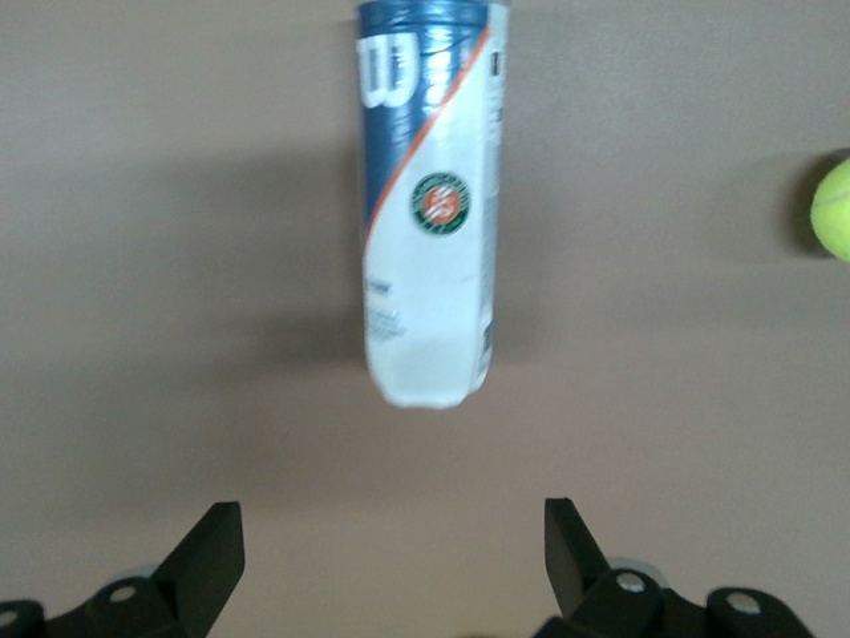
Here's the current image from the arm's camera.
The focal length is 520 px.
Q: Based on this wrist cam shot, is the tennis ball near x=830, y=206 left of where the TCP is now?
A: no
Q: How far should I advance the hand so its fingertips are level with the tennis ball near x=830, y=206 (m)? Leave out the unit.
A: 0.131
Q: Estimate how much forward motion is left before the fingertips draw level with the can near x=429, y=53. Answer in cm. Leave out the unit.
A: 8.7
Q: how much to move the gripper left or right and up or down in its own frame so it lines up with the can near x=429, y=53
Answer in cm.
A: right: 1.2 / up: 17.1
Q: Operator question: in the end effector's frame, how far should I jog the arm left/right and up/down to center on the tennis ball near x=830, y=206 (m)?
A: right: 0.236 / up: 0.109
